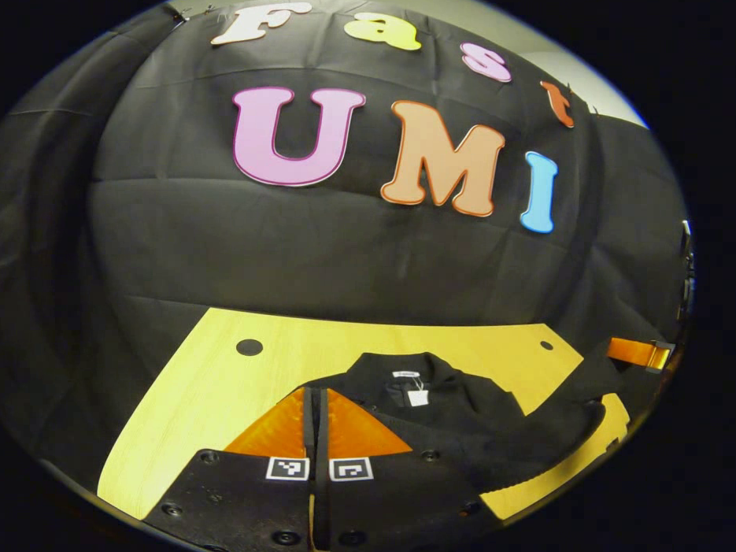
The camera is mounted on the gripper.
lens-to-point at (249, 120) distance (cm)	41.1
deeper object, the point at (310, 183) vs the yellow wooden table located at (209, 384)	point at (310, 183)
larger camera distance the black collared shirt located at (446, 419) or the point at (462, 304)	point at (462, 304)
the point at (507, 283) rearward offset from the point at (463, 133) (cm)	20.9
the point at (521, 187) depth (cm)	57.9
